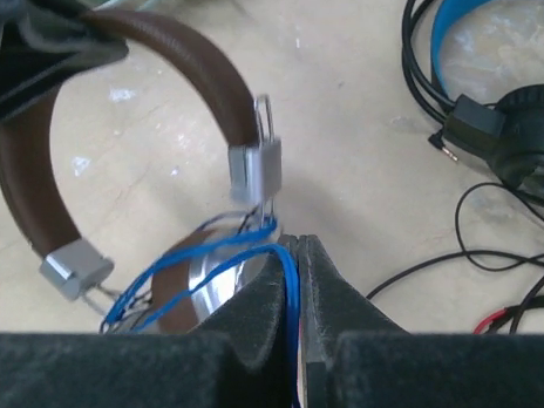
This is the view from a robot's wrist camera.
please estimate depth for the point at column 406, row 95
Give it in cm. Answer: 41.0 centimeters.
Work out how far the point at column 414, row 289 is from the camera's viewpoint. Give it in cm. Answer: 38.7 centimeters.
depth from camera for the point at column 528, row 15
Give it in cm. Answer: 40.3 centimeters.
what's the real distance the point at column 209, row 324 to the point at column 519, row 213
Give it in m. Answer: 0.360 meters.
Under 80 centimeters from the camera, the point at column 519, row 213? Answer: Yes.
